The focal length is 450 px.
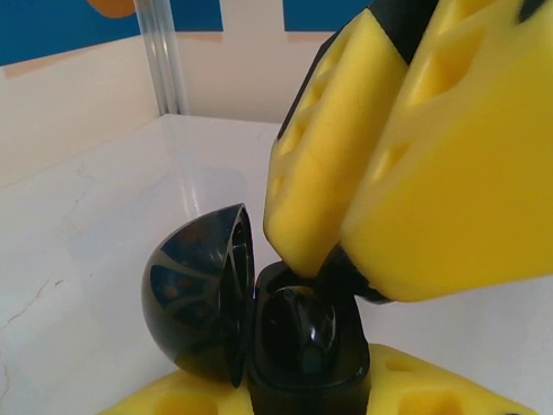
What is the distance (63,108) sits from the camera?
0.64 meters

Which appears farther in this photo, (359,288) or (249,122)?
(249,122)

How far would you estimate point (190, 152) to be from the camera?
0.60 meters

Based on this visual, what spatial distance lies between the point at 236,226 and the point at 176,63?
2.486ft

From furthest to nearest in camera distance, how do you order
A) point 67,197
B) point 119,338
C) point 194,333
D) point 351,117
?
point 67,197, point 119,338, point 351,117, point 194,333

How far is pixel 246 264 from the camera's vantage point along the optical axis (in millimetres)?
87

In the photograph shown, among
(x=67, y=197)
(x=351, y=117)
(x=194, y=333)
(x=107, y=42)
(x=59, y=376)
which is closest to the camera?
(x=194, y=333)

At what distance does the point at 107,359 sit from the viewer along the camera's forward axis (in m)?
0.29

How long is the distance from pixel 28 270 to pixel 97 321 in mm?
111

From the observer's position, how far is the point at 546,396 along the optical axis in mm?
233

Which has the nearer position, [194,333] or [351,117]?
[194,333]

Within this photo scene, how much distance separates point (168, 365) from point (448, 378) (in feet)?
0.79

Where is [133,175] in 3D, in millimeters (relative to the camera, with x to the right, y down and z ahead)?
(-173, -39, 553)

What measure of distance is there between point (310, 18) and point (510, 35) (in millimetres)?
649

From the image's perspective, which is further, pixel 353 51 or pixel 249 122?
pixel 249 122

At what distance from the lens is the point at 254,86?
2.426ft

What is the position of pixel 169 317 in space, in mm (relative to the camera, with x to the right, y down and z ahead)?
(-15, 16, 66)

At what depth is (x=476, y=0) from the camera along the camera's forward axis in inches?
2.45

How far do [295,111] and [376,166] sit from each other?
6.0 cm

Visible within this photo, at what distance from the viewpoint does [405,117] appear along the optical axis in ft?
0.20

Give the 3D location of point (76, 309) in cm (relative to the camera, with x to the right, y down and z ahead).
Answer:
(-14.8, 7.6, 33.7)

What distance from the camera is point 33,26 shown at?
23.22 inches

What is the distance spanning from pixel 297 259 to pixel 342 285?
0.049 ft
